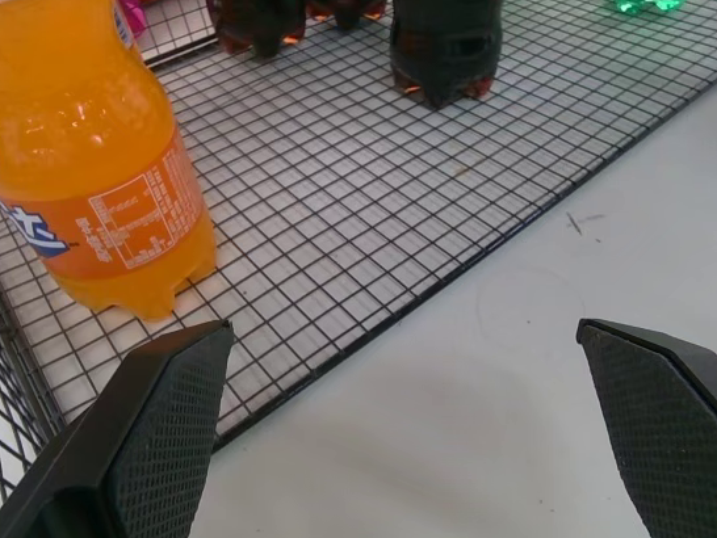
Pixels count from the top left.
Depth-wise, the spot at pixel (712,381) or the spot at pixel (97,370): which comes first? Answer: That would be the spot at pixel (712,381).
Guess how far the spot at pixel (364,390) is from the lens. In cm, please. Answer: It's 18 cm away.
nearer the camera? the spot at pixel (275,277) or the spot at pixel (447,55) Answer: I'd say the spot at pixel (275,277).
